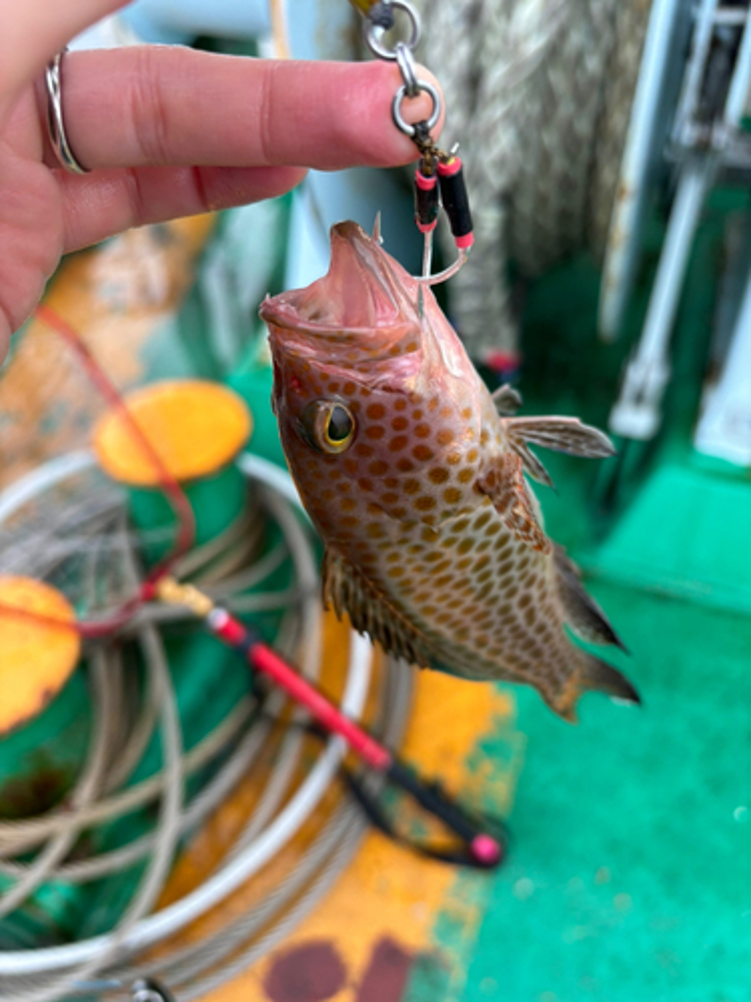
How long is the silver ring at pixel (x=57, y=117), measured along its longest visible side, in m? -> Looks like 0.019m.
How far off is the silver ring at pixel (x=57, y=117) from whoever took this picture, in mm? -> 151mm from the camera.
